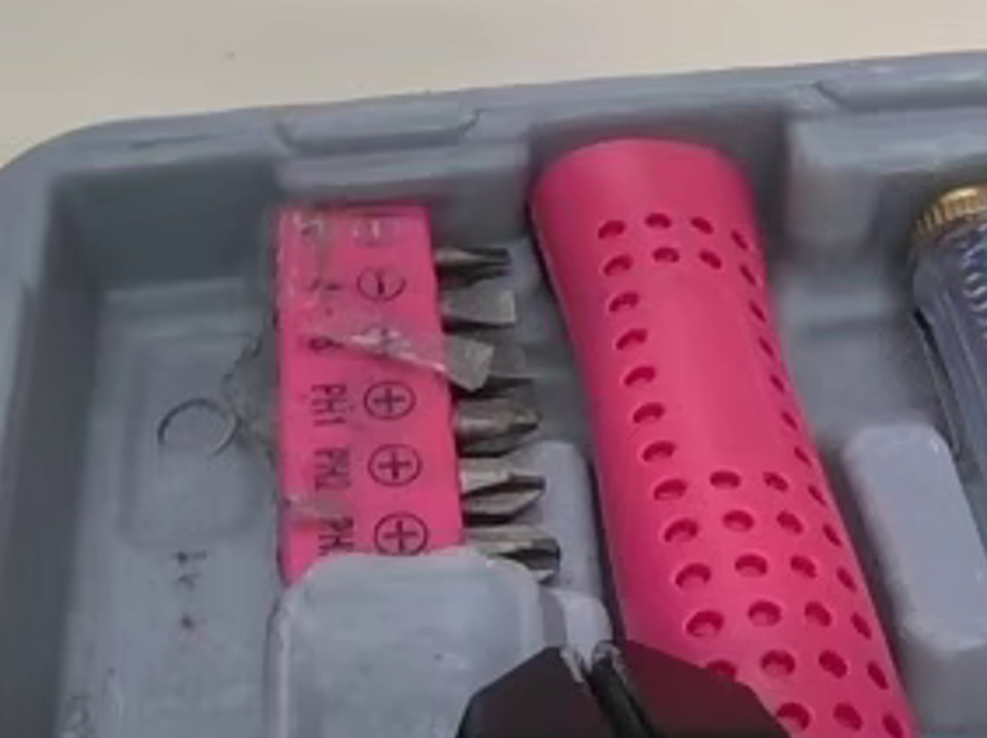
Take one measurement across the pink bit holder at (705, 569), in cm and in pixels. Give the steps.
Real span ≈ 2.0 cm
Edge pixels: (616, 597), (840, 528)
Span in pixels = √((840 - 616)² + (597 - 528)²) = 234 px
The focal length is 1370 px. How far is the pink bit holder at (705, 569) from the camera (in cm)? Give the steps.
Depth = focal length · real span / span in pixels = 1370 · 2.0 / 234 = 11.7 cm
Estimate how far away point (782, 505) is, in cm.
11.6
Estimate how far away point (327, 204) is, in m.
0.143
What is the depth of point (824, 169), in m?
0.141
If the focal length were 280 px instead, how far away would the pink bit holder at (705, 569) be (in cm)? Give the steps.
Depth = focal length · real span / span in pixels = 280 · 2.0 / 234 = 2.4 cm
